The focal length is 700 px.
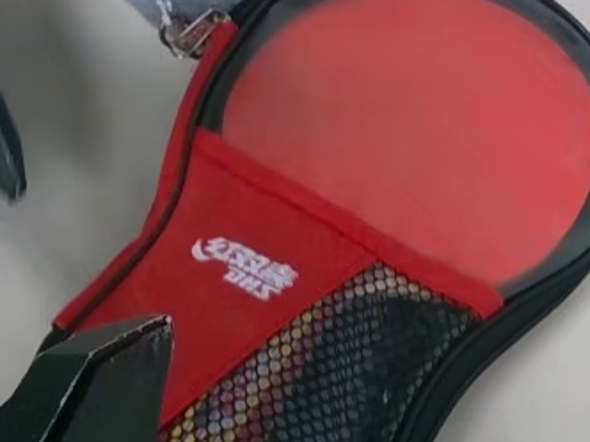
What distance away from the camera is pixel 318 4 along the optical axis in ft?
1.000

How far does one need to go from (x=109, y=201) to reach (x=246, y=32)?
3.49 inches

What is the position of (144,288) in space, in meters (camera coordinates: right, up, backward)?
(-0.050, -0.023, -0.236)

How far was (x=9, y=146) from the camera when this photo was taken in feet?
0.673

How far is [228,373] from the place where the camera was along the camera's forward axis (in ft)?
0.716

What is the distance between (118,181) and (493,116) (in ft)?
0.500

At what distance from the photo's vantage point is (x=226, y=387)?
0.708 feet

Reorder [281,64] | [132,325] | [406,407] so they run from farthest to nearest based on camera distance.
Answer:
[281,64] → [406,407] → [132,325]

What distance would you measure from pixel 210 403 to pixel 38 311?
7.1 centimetres

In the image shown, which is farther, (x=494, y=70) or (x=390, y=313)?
(x=494, y=70)

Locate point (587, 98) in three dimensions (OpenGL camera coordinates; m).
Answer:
(0.124, 0.052, -0.295)

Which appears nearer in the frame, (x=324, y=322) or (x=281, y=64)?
(x=324, y=322)

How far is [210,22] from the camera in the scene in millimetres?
292

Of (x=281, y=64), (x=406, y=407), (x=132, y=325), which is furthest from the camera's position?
(x=281, y=64)

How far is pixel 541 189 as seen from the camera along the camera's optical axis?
27.3 cm

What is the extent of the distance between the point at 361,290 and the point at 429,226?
40mm

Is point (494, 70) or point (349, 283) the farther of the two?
point (494, 70)

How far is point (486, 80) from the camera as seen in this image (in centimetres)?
29.7

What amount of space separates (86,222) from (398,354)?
0.122 meters

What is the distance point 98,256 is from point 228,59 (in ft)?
0.308

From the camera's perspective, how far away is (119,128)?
278 millimetres

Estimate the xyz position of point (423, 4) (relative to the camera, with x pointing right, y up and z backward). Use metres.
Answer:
(0.057, 0.096, -0.314)

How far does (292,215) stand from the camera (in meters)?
0.255
